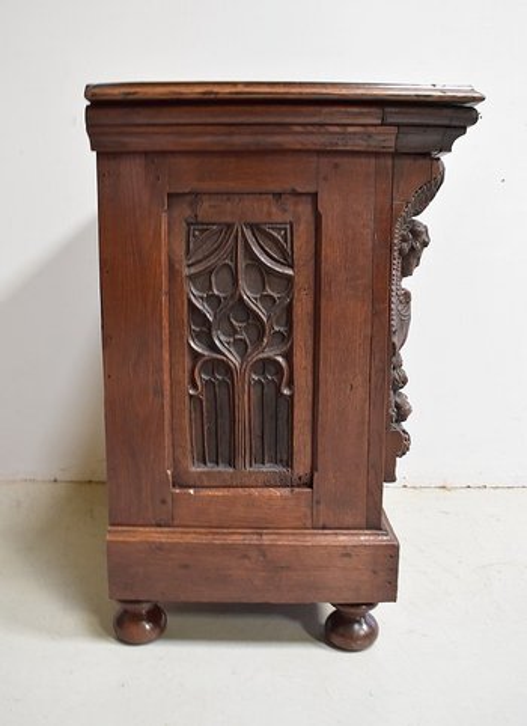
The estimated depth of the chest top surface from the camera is 1.75 m.
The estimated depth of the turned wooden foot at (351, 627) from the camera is 1.94 m.
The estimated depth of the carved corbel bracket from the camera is 1.97 m.
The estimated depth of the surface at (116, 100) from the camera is 1.76 m.
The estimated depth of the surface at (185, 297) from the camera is 1.86 m.
